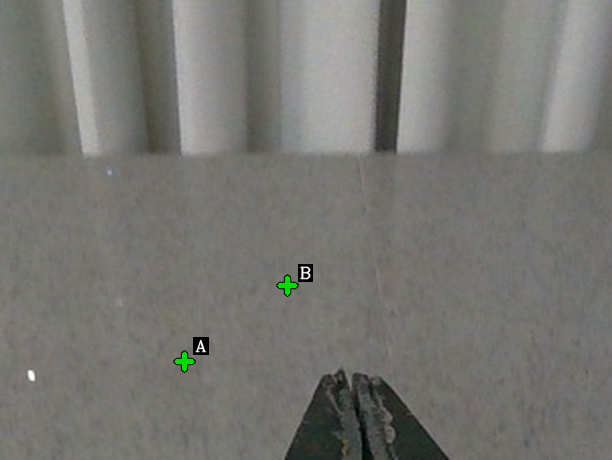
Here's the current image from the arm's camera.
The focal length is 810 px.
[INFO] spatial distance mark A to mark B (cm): 9.0
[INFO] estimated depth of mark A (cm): 43.7
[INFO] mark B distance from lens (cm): 49.9
